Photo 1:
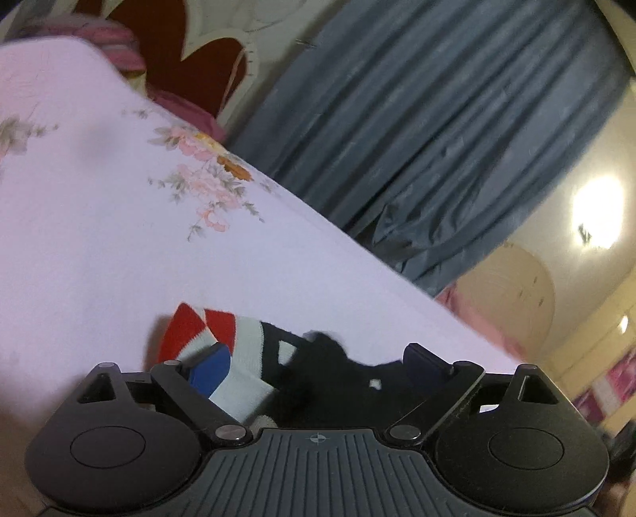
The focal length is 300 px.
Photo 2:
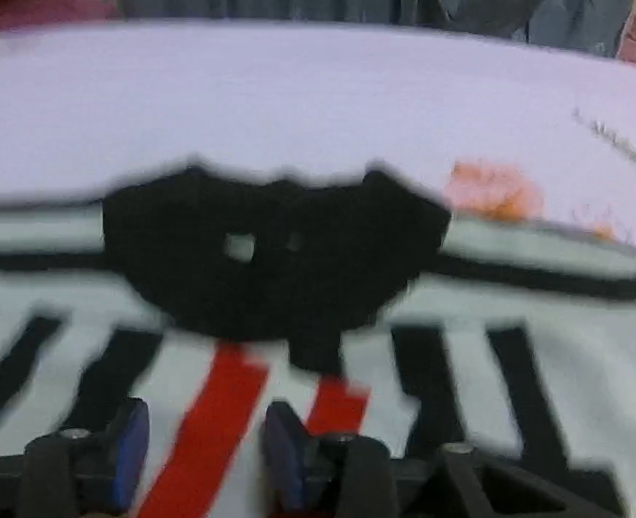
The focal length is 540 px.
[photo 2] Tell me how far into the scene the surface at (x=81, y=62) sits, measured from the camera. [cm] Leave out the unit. 35.3
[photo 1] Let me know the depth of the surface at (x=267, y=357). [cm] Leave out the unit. 15.8
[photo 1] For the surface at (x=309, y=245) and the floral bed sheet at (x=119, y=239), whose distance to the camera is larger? surface at (x=309, y=245)
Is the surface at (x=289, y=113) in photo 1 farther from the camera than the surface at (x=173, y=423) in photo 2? Yes.
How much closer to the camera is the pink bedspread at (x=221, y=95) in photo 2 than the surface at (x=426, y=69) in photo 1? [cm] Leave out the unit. 72.4
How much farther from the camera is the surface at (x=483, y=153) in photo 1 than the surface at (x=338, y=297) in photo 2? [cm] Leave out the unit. 101.6
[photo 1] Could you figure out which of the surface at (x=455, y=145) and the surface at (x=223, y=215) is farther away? surface at (x=455, y=145)
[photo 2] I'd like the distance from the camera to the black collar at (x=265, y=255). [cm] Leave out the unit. 21.6
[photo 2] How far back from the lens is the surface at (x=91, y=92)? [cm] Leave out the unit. 31.8
